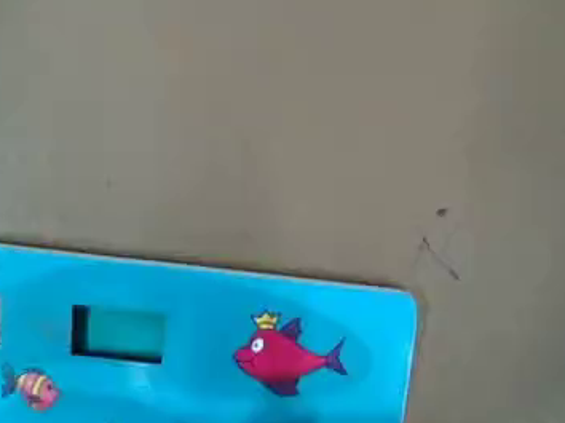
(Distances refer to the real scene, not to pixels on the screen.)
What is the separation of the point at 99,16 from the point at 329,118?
6.9 centimetres

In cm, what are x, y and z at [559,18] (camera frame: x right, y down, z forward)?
(7.7, -5.3, 17.4)

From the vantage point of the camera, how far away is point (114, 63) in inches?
7.06

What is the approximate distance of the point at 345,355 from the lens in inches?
7.02

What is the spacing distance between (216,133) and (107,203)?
3.7 centimetres

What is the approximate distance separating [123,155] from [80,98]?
20 millimetres

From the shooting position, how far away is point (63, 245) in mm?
182

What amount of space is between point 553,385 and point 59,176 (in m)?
0.158

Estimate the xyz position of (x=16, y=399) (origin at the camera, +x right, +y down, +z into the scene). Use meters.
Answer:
(-0.079, 0.056, 0.183)

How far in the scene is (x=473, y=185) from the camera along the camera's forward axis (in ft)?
0.581

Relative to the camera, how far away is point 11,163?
182 millimetres

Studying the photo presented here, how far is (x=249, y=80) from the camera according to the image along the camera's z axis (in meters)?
0.178

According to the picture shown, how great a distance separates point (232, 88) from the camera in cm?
17.8

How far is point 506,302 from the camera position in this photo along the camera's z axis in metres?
0.178

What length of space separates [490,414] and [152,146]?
0.128m

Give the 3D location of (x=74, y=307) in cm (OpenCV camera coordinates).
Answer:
(-6.1, 2.8, 18.1)

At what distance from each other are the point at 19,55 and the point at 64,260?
5.8 cm

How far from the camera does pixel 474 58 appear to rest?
176 millimetres
